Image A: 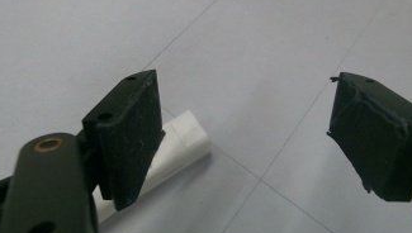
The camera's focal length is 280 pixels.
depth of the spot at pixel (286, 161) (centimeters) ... 14
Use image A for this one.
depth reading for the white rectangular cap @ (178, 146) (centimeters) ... 13
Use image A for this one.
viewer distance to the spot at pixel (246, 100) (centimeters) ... 15
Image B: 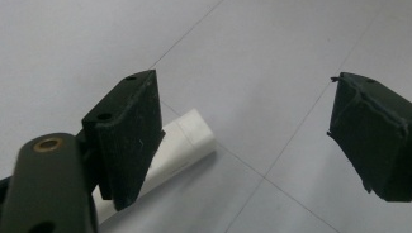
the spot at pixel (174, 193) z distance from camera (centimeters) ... 14
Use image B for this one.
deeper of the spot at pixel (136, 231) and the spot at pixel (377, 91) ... spot at pixel (136, 231)
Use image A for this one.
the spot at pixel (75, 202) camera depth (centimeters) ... 6
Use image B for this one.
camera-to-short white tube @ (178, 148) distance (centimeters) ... 13
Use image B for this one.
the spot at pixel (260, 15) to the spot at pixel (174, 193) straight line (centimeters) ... 13
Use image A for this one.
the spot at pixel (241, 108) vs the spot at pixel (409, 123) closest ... spot at pixel (409, 123)
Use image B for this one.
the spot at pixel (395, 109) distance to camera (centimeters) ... 7
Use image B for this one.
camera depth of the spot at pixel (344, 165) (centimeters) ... 14
